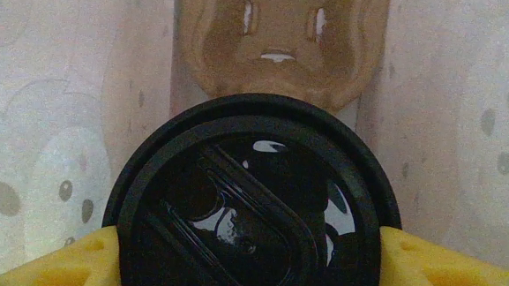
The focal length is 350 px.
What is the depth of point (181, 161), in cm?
9.1
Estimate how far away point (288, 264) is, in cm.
8.9
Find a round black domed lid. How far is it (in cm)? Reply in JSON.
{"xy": [248, 210], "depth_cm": 9.0}
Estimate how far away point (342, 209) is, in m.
0.09
